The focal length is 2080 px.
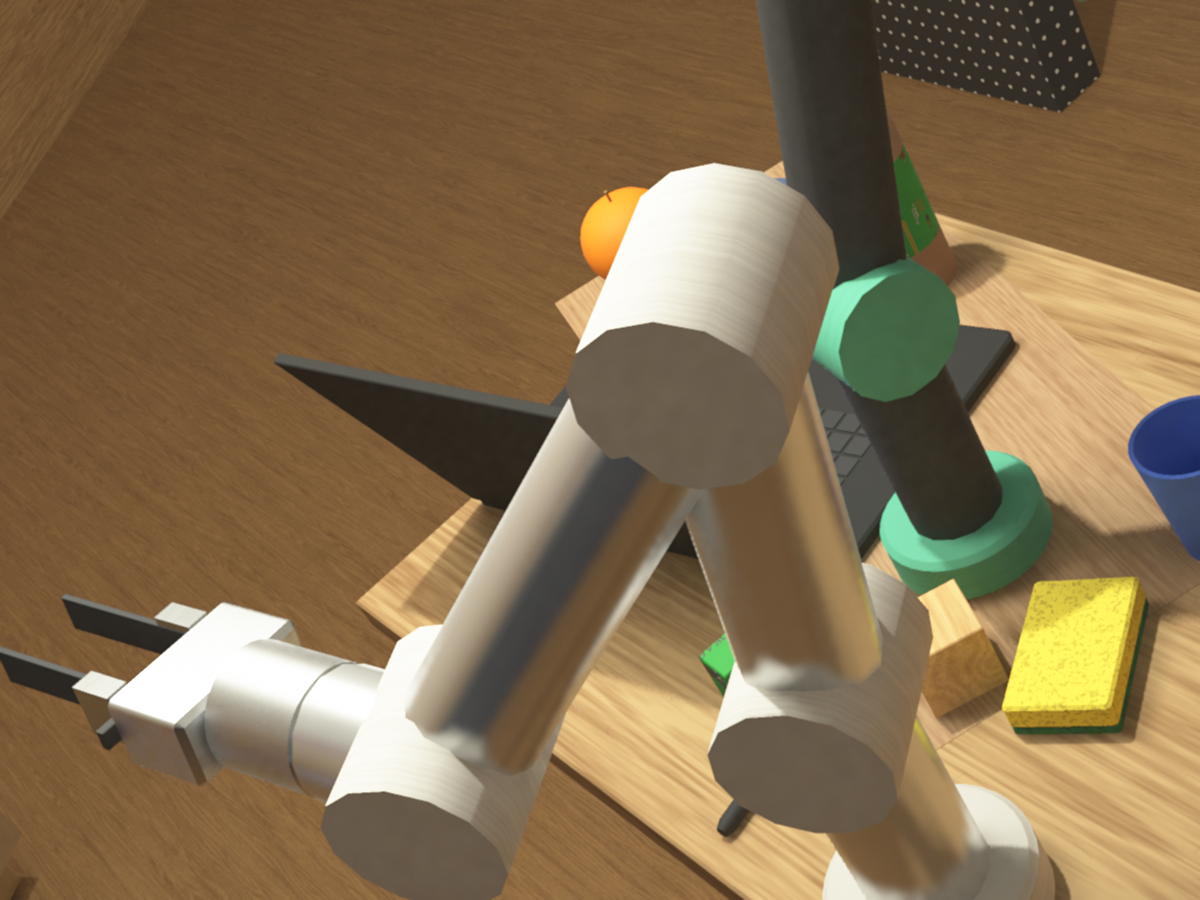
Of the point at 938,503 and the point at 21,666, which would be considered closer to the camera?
the point at 21,666

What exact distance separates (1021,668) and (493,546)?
0.401m

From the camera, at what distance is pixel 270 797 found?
2.825 meters

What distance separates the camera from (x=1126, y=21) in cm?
326.9

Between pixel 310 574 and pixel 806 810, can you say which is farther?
pixel 310 574

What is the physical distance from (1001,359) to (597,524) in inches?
24.38

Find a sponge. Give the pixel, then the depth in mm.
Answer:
[1077,657], 1171 mm

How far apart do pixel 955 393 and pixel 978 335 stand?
0.725 feet

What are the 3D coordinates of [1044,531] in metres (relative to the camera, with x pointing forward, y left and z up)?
(1.272, -0.272, -0.050)

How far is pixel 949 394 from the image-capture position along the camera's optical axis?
121.9 centimetres

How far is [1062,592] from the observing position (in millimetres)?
1212

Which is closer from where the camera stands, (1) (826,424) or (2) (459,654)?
(2) (459,654)

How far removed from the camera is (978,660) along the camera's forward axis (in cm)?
120.0

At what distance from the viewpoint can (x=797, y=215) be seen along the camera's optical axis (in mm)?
851

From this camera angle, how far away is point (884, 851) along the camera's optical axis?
1.033m

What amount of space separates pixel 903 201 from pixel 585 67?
2601 mm

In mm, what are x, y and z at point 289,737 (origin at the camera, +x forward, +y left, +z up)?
(1008, 151, -140)

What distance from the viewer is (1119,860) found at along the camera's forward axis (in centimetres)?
109.0
